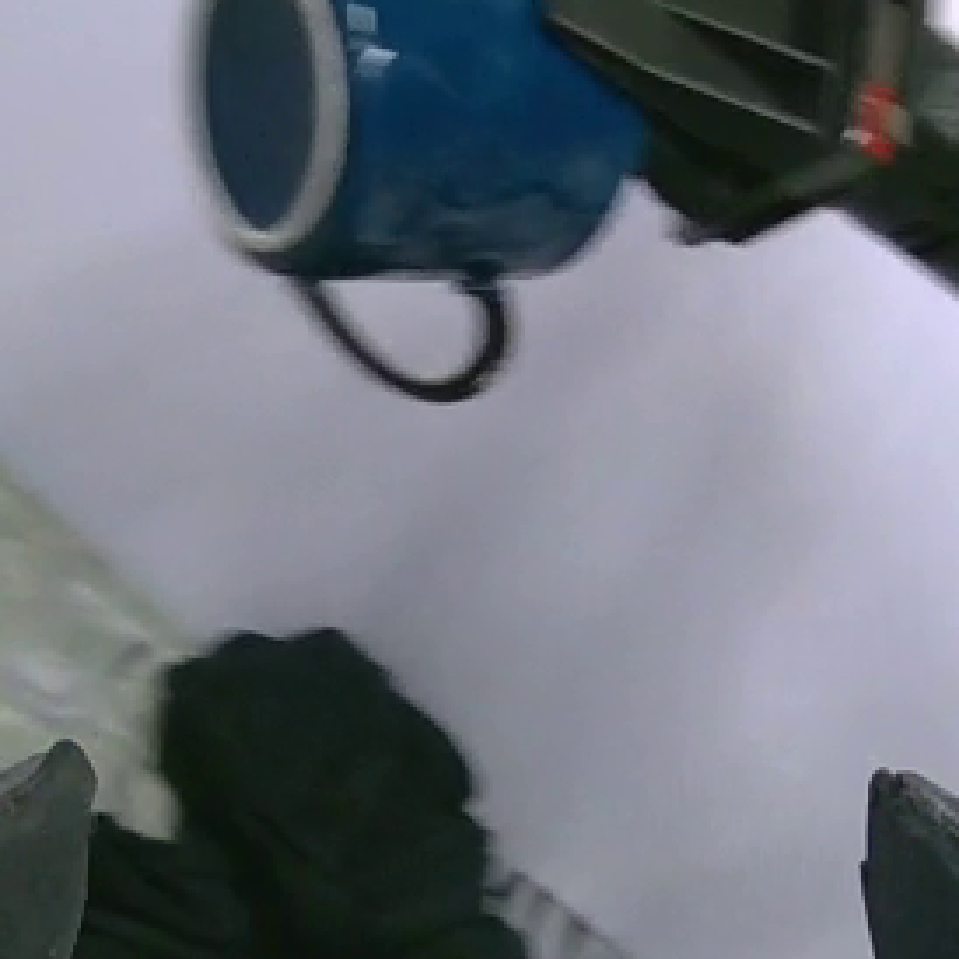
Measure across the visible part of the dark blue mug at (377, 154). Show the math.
True size ≈ 10.5 cm
Opposite edges: (197, 138), (626, 176)
Size in the image = √((626 − 197)² + (176 − 138)²) = 431 px
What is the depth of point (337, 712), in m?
0.72
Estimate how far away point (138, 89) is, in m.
0.72
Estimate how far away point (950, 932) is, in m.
0.12
